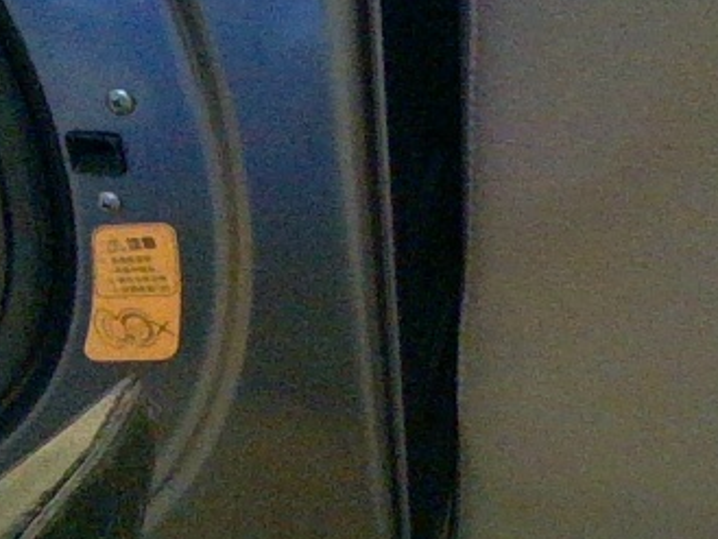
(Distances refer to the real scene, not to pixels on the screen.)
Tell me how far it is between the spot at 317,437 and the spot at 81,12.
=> It comes to 17 cm.
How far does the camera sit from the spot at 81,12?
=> I'd estimate 25 cm.
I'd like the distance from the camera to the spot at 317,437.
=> Depth: 34 cm.
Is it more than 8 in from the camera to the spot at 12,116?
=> Yes
